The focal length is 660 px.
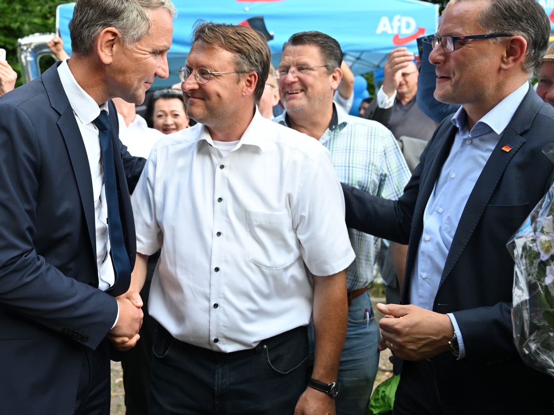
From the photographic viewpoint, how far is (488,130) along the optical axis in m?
2.32

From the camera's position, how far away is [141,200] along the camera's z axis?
8.84ft

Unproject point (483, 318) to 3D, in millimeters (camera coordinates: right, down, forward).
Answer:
(647, 350, 2093)

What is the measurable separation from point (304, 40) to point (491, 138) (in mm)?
1740

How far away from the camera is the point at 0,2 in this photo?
8.89 meters

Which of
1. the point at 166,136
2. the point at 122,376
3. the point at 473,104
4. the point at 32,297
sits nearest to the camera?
the point at 32,297

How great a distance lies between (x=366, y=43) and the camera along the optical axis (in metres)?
7.16

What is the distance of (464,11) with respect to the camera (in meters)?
2.31

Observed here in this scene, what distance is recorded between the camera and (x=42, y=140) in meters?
2.02

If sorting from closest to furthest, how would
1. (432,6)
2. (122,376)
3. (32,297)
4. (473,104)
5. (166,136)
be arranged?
(32,297), (473,104), (166,136), (122,376), (432,6)

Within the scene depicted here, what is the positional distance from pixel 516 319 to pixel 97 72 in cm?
156

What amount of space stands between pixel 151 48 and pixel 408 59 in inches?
89.4

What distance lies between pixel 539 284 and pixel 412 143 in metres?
2.98

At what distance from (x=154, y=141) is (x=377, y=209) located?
233 centimetres

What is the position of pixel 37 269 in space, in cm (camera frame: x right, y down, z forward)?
(-74, 19, 199)

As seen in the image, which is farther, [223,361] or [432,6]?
[432,6]

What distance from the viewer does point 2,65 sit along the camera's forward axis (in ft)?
13.7

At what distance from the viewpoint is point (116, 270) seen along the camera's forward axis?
7.38 ft

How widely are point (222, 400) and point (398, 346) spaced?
746 mm

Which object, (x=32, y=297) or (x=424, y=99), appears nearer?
(x=32, y=297)

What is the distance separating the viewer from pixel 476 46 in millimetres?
2284

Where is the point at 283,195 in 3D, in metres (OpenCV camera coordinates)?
(0.03, -0.05, 2.54)

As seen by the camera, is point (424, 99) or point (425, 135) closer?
point (424, 99)
